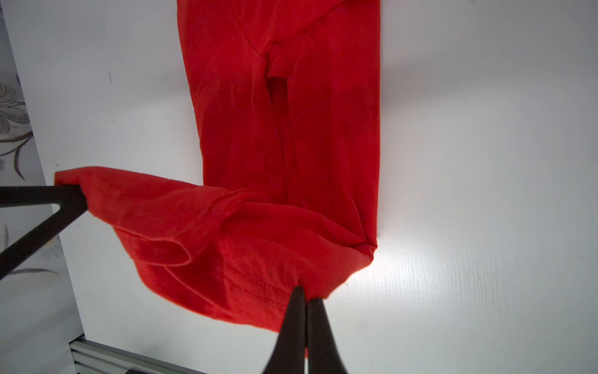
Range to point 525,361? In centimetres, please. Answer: 19.6
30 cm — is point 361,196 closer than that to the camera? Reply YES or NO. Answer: YES
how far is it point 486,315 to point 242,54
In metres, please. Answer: 0.357
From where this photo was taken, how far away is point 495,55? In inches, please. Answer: 6.9
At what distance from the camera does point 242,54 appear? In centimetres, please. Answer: 24.0
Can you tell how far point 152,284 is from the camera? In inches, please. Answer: 5.6
